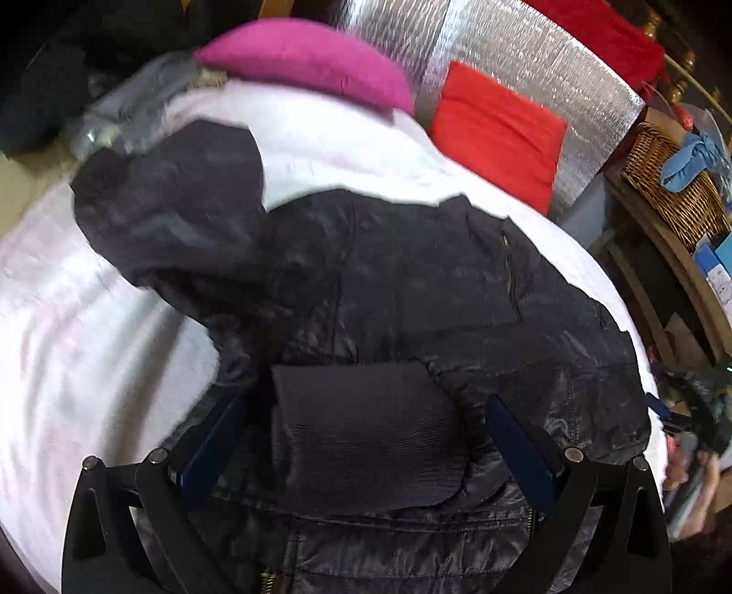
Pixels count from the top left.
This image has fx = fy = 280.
In terms of distance to the camera, between pixel <223, 411> and pixel <395, 214> the larger belongs to pixel <395, 214>.
The scene depth at pixel <451, 469> is 11.1 centimetres.
The camera is separated from pixel <355, 503> by 10.0 centimetres.
Pixel <485, 472> has a depth from the camera of 10.8 centimetres.
Pixel <340, 460> has a depth from the camera of 10.6 centimetres.
A string stretched from pixel <355, 503> to pixel <298, 502> would measure 2.5 centimetres.
